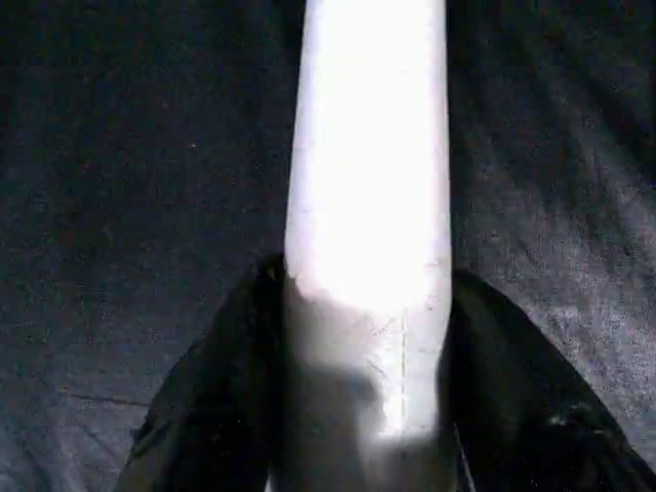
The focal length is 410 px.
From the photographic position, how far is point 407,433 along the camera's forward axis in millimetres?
83

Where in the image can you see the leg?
[374,154]
